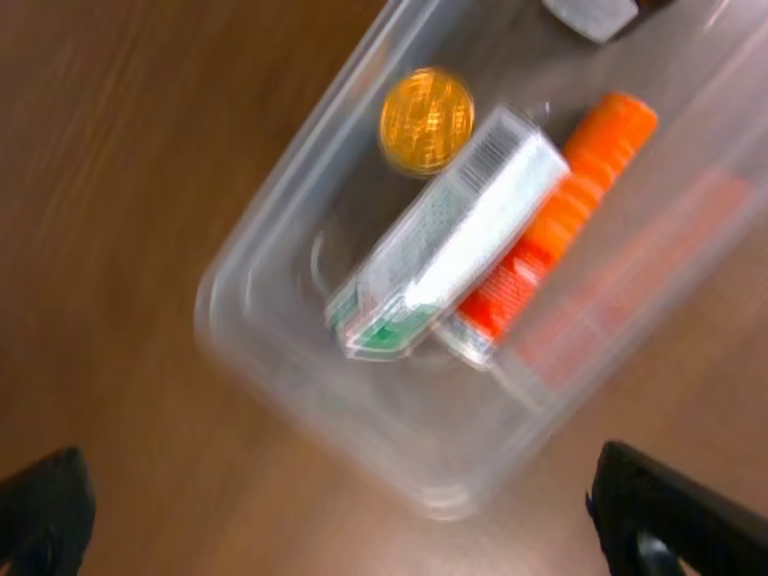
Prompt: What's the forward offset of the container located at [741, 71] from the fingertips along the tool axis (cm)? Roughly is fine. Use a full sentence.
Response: The gripper's remaining advance to be level with the container located at [741, 71] is 20 centimeters.

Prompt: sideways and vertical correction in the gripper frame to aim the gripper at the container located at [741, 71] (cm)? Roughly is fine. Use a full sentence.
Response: The sideways and vertical offset from the gripper's axis to the container located at [741, 71] is 19 centimeters to the right and 6 centimeters up.

